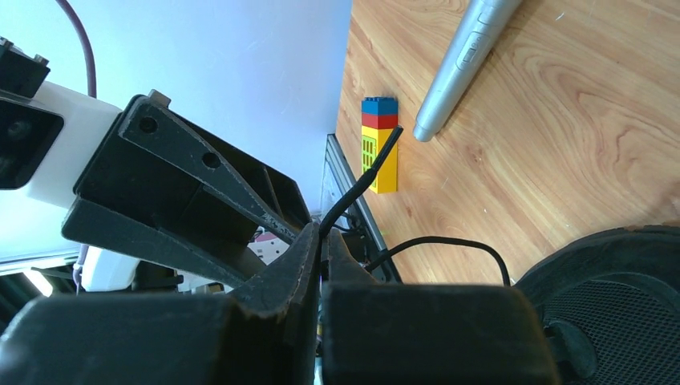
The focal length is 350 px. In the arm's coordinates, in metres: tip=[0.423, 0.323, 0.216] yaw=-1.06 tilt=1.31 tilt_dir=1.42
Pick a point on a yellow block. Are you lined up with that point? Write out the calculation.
Yellow block: at (374, 136)
Where the gripper would land if lowered straight down: (635, 192)
Error right in the picture ≈ -0.331 m
Error up in the picture ≈ 0.009 m
Picture right, in the arm's axes = (cos(yaw), sin(yaw)) = (cos(-1.06), sin(-1.06)) = (0.489, -0.872)
Picture up, in the arm's axes = (-sin(yaw), cos(yaw)) = (0.872, 0.489)
Move = error right × picture right + error up × picture up = -0.331 × (0.489, -0.872) + 0.009 × (0.872, 0.489) = (-0.154, 0.293) m
New position = tip + move = (0.423, 0.323) + (-0.154, 0.293) = (0.269, 0.616) m
Length of the move = √((-0.154)² + 0.293²) = 0.331 m
Lined up (within 0.02 m)? 0.331 ≥ 0.02, so no
